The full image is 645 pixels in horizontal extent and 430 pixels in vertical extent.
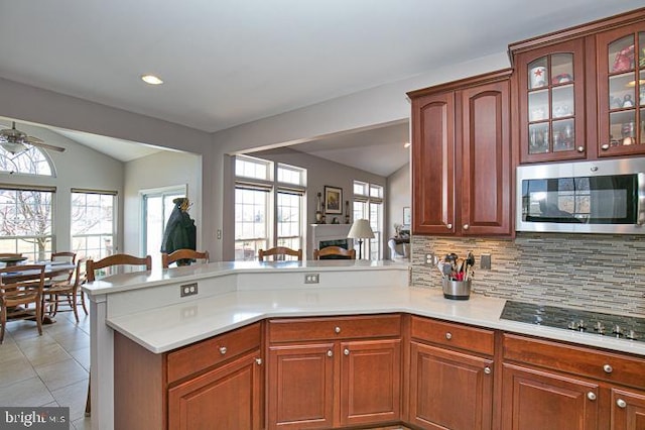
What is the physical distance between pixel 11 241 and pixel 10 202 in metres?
0.68

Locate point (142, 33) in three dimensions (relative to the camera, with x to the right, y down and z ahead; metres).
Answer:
(-1.20, -1.21, 2.12)

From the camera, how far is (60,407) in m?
2.45

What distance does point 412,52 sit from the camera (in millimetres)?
2363

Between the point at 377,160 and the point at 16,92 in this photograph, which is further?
the point at 377,160

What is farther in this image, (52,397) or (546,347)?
(52,397)

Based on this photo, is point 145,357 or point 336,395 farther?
point 336,395

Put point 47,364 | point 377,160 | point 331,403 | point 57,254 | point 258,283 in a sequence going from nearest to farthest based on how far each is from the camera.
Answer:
point 331,403 < point 258,283 < point 47,364 < point 57,254 < point 377,160

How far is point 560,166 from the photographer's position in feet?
6.05

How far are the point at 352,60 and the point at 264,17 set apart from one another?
794mm

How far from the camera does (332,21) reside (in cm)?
198

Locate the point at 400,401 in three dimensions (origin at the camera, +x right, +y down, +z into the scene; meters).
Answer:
(0.51, 1.22, 2.08)

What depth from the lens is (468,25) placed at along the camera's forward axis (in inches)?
79.8

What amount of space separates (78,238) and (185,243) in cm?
380

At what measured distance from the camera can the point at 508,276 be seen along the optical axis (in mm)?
2320

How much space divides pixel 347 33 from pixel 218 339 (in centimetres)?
205

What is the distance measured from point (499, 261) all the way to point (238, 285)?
1984 mm

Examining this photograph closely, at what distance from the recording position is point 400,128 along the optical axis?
5.21 meters

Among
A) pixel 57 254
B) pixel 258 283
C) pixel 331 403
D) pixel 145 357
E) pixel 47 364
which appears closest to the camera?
pixel 145 357

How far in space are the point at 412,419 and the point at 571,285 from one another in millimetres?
1372

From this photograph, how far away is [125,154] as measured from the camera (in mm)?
6406

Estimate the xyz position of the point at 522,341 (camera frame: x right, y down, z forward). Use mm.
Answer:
(1083, 685, 1718)

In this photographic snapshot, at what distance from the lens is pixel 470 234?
2160 mm
